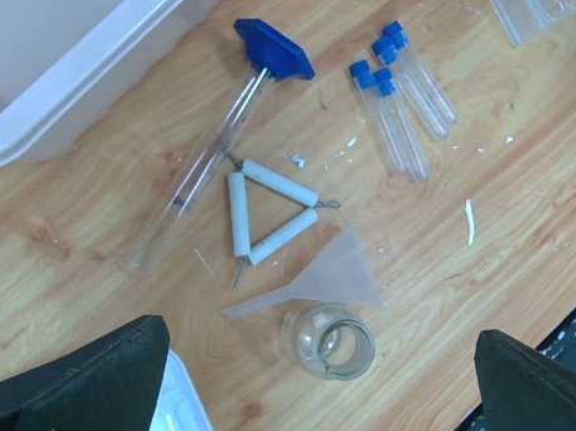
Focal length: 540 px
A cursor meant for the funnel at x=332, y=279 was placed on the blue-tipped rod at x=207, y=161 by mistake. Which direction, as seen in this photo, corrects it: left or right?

Right.

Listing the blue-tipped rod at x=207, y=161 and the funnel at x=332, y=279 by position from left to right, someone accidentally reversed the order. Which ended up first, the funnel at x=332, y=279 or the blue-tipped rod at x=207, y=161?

The funnel.

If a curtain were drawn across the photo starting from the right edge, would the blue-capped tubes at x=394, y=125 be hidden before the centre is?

Yes.

